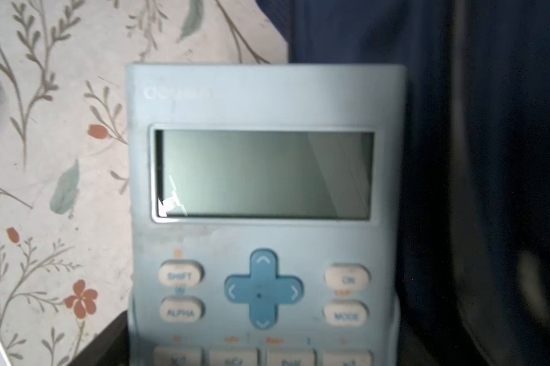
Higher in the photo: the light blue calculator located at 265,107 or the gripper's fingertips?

the light blue calculator located at 265,107

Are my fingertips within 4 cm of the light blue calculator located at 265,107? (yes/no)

no

